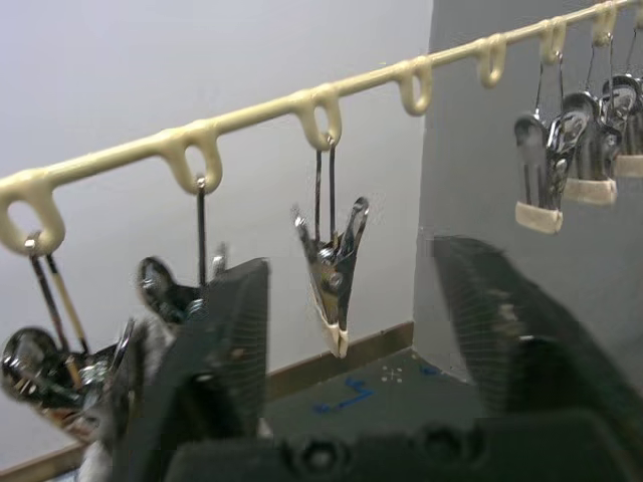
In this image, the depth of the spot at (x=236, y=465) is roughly 0.052 m.
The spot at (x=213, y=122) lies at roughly 0.146 m from the camera.
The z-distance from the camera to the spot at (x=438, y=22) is 0.769 m.
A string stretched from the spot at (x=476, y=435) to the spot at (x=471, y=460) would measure 0.004 m.
